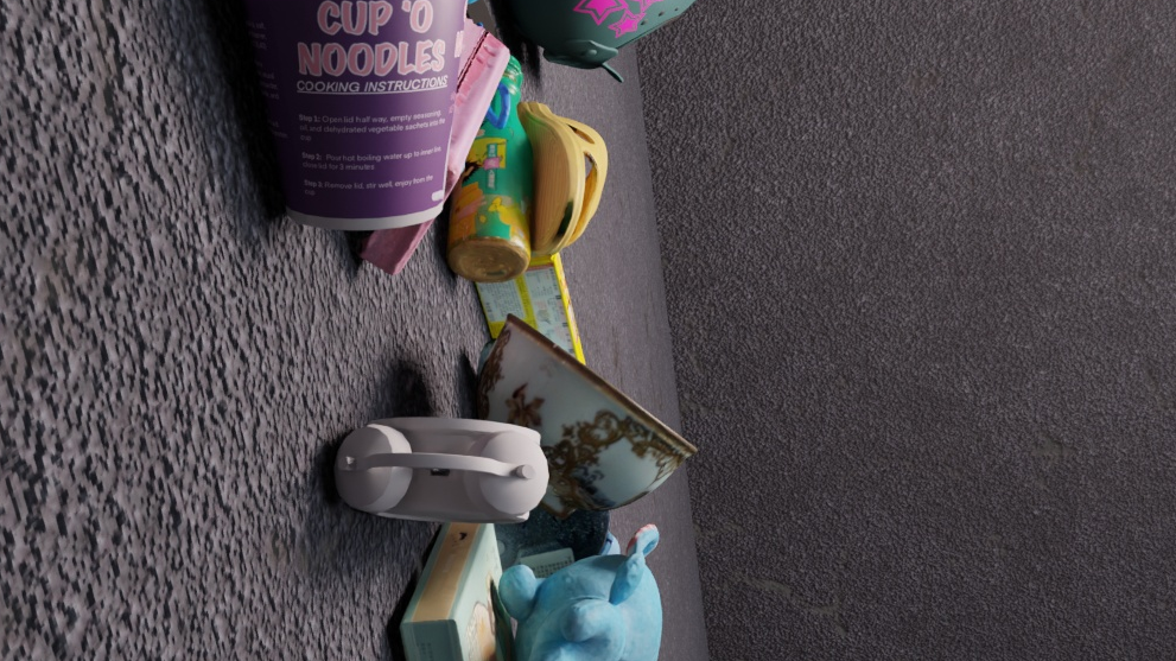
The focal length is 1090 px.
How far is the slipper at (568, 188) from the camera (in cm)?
97.9
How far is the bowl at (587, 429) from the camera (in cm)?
74.8
